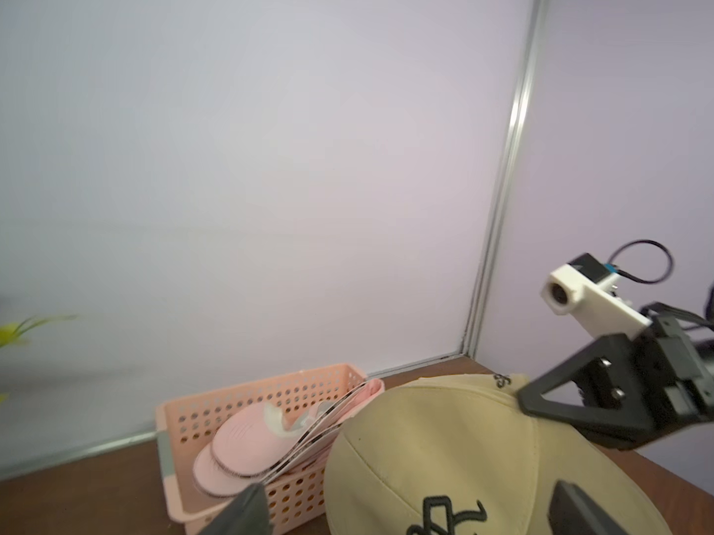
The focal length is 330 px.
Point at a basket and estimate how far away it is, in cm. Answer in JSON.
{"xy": [191, 416], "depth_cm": 45.5}
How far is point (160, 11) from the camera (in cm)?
38.8
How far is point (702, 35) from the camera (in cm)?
52.9
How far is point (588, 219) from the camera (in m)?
0.692
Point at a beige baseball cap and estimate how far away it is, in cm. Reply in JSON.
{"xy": [445, 469], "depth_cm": 20.7}
